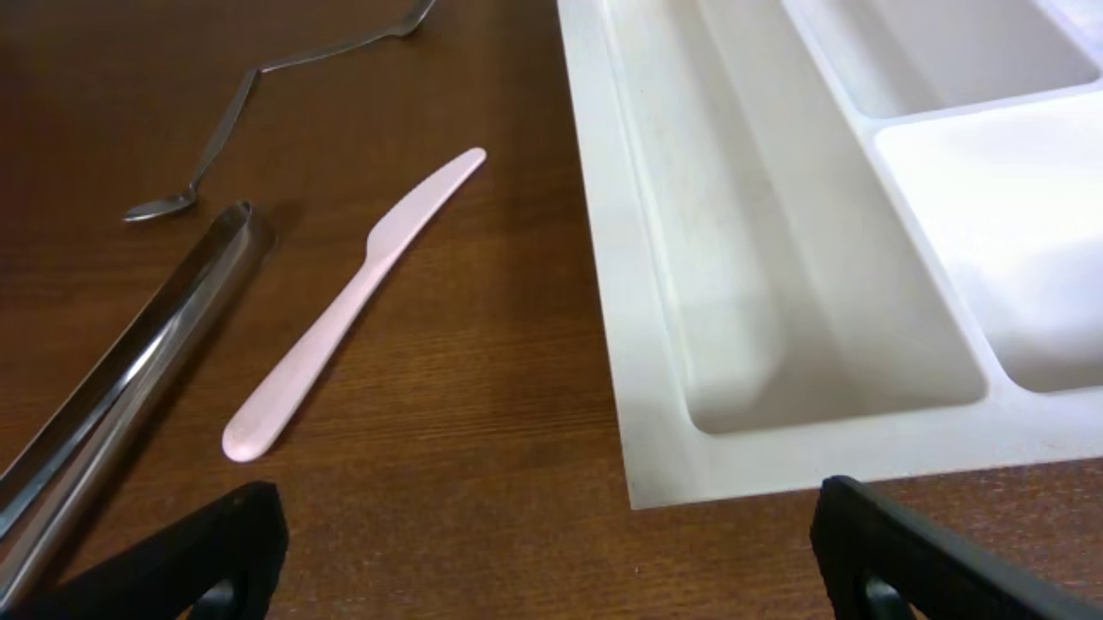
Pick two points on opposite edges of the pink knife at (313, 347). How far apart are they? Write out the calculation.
Real size: about 16.4 cm
Endpoints: (231, 458), (453, 160)
Size in the image = sqrt((453 - 231)^2 + (458 - 160)^2) = 372 px
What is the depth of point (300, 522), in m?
0.198
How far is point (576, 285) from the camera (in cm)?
23.1
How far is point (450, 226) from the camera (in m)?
0.259
